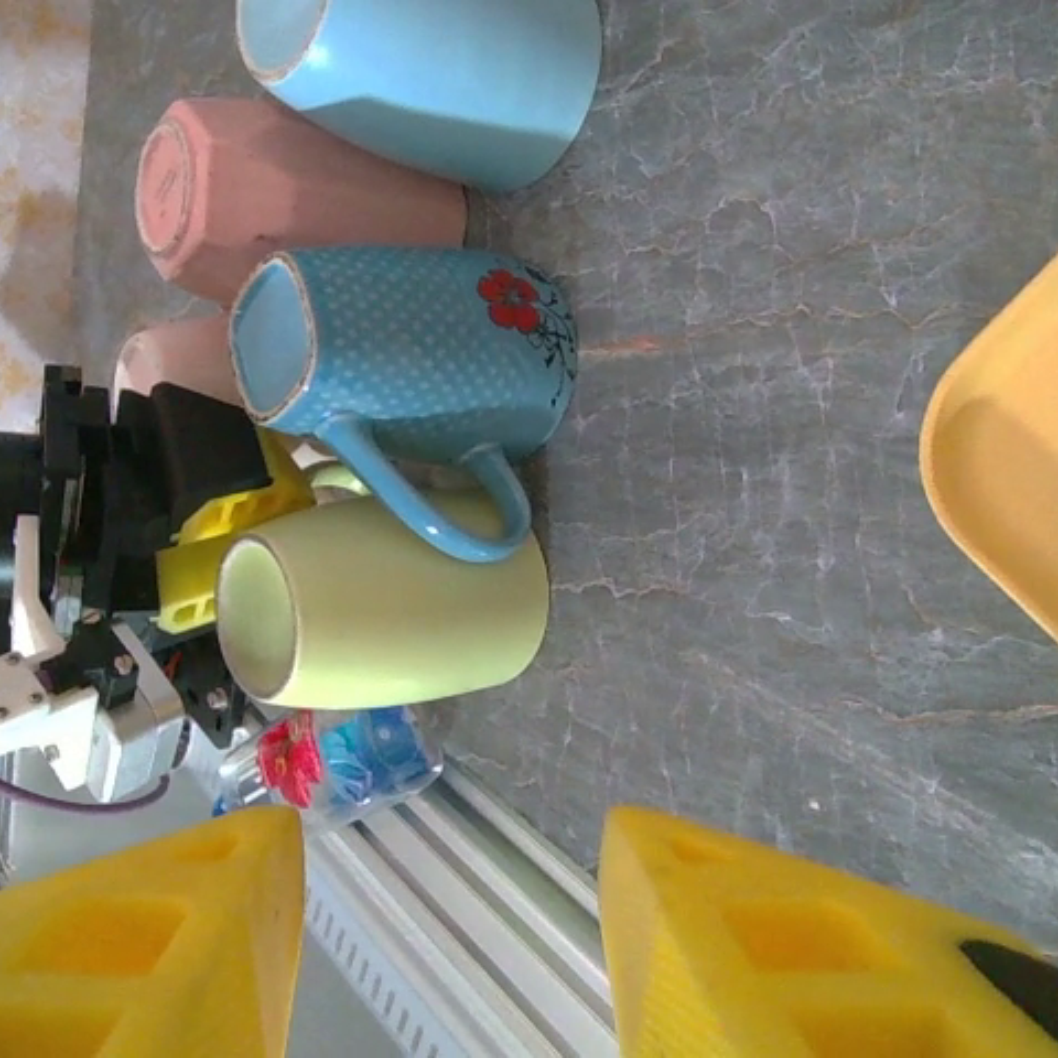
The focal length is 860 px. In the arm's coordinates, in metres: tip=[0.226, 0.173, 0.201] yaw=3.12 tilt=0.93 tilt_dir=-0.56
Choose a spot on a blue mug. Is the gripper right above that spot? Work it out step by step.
Blue mug: pixel (378, 351)
Spot straight below the gripper: (1011, 644)
Offset right in the image ≈ -0.147 m
Offset up in the image ≈ 0.082 m
Image right, in the arm's axes = (cos(yaw), sin(yaw)) = (cos(3.12), sin(3.12)) = (-1.000, 0.022)
Image up, in the arm's axes = (-sin(yaw), cos(yaw)) = (-0.022, -1.000)
Move = offset right * image right + offset up * image up = -0.147 * (-1.000, 0.022) + 0.082 * (-0.022, -1.000) = (0.145, -0.085) m
Goal = tip + move = (0.226, 0.173) + (0.145, -0.085) = (0.371, 0.088) m
Distance to move = sqrt(0.145^2 + (-0.085)^2) = 0.168 m
Lined up (within 0.02 m)? 0.168 >= 0.02, so no
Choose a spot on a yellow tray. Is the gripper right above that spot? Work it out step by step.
Yellow tray: pixel (1032, 457)
Spot straight below the gripper: (1011, 644)
Offset right in the image ≈ 0.005 m
Offset up in the image ≈ 0.047 m
Image right, in the arm's axes = (cos(yaw), sin(yaw)) = (cos(3.12), sin(3.12)) = (-1.000, 0.022)
Image up, in the arm's axes = (-sin(yaw), cos(yaw)) = (-0.022, -1.000)
Move = offset right * image right + offset up * image up = 0.005 * (-1.000, 0.022) + 0.047 * (-0.022, -1.000) = (-0.006, -0.047) m
Goal = tip + move = (0.226, 0.173) + (-0.006, -0.047) = (0.220, 0.126) m
Distance to move = sqrt((-0.006)^2 + (-0.047)^2) = 0.047 m
Lined up (within 0.02 m)? 0.047 >= 0.02, so no
